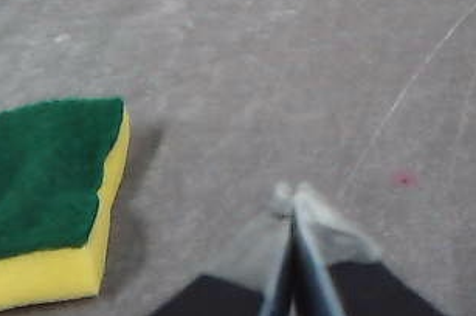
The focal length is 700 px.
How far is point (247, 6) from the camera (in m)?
0.470
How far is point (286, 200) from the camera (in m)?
0.129
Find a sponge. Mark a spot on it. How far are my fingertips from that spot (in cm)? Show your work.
Where the fingertips would meet: pixel (293, 208), depth ≈ 13.4 cm
Sponge: pixel (53, 157), depth ≈ 30.3 cm
Ahead = object depth - fingertip depth = 30.3 - 13.4 = 16.9 cm
Right of the fingertips ≈ -10.4 cm
Down from the fingertips ≈ 1.0 cm
Straight-line distance = √(ahead² + right² + down²) = √(16.9² + (-10.4)² + 1.0²) = 19.9 cm
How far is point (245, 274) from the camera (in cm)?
9.5
